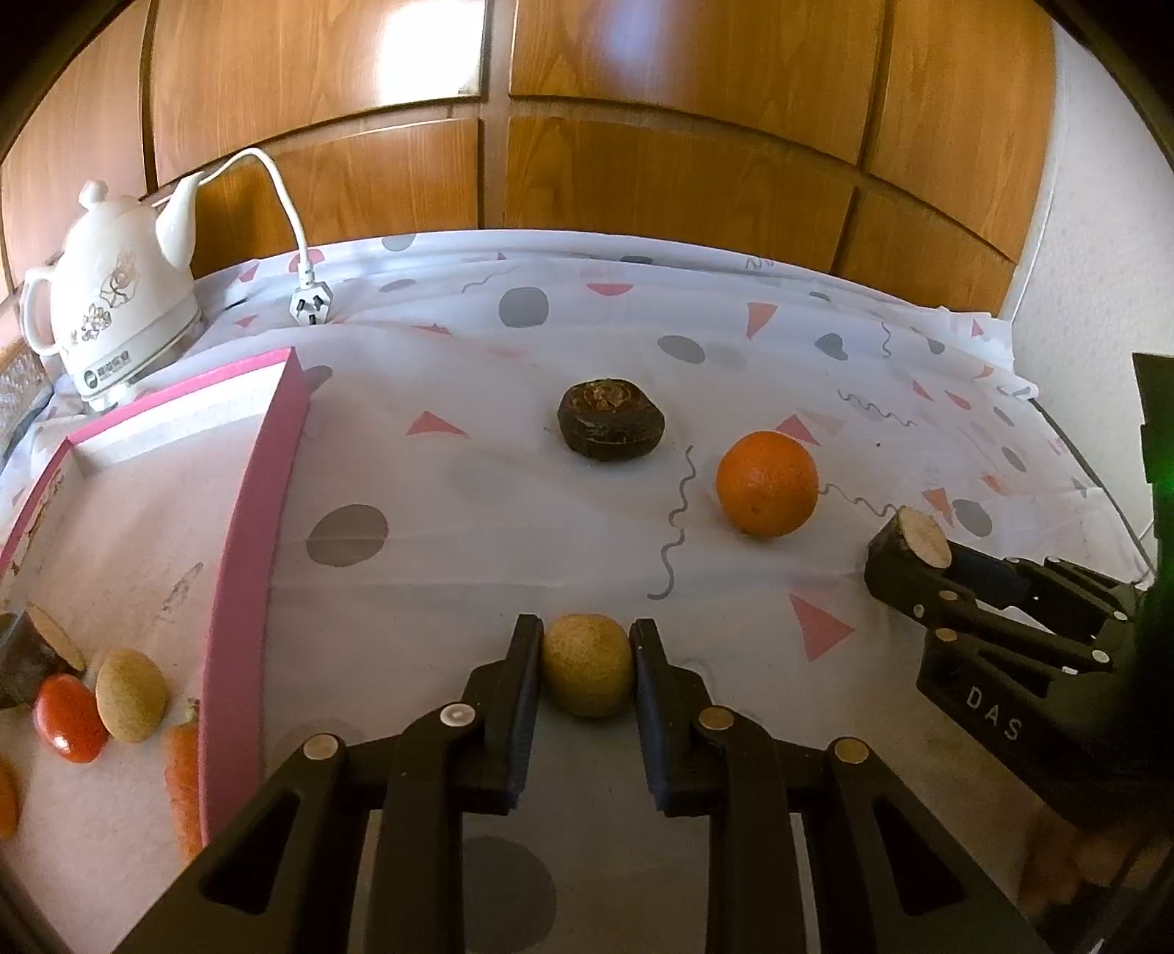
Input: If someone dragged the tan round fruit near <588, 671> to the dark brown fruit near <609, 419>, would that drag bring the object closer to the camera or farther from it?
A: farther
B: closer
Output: A: farther
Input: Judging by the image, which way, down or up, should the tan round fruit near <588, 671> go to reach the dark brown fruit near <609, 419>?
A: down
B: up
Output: B: up
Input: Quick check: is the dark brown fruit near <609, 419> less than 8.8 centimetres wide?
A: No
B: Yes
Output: B: Yes
